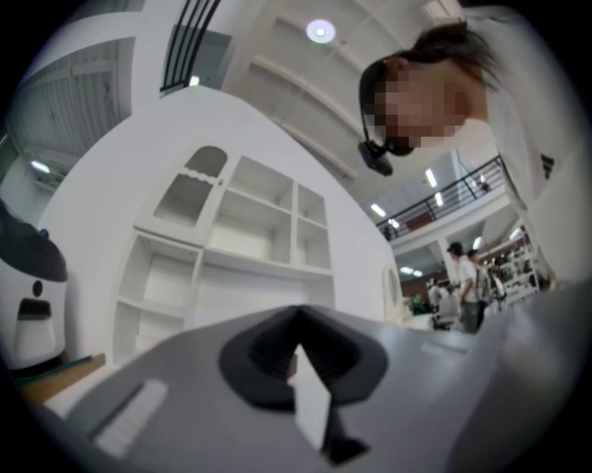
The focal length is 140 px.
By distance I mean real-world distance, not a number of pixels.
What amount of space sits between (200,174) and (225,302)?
645 mm

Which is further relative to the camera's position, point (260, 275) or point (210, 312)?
point (260, 275)

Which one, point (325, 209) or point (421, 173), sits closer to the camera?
point (325, 209)

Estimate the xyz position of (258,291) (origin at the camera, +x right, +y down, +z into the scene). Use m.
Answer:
(-0.222, 0.312, 0.755)

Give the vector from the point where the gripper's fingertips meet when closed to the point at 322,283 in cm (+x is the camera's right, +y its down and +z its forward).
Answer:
(15.1, 23.7, 73.5)

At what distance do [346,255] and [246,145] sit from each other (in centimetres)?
145.7

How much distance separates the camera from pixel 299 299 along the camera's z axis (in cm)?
87.6

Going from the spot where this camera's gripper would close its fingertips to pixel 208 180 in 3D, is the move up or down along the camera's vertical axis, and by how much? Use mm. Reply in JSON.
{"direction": "up", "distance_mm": 316}

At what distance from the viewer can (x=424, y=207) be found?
381.9 cm

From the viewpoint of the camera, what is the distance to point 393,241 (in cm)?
407.5

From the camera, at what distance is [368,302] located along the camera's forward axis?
1.28 m

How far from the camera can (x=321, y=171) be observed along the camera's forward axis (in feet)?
5.88

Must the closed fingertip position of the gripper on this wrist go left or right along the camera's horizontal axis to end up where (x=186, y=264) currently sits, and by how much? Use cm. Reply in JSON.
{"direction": "left", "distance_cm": 55.4}

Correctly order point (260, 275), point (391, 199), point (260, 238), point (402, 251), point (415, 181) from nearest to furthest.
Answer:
point (260, 275), point (260, 238), point (402, 251), point (415, 181), point (391, 199)

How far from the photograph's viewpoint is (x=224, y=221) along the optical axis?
2.565 ft

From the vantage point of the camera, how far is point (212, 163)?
71.5 centimetres

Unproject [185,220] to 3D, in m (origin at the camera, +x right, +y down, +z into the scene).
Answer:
(-0.586, -0.089, 0.614)

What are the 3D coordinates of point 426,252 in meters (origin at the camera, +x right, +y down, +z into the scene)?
(4.498, 0.534, 3.784)

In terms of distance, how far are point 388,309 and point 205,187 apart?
2.11m

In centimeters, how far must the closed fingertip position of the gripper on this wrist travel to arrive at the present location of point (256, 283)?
73.5

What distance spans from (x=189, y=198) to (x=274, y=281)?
683 mm

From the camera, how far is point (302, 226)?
35.83 inches

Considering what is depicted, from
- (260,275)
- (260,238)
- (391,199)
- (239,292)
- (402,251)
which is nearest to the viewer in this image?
(239,292)

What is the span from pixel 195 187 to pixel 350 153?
5790 mm

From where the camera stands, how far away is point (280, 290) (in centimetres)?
83.4

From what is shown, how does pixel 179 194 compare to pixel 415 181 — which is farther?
pixel 415 181

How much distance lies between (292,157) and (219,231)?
1.26 metres
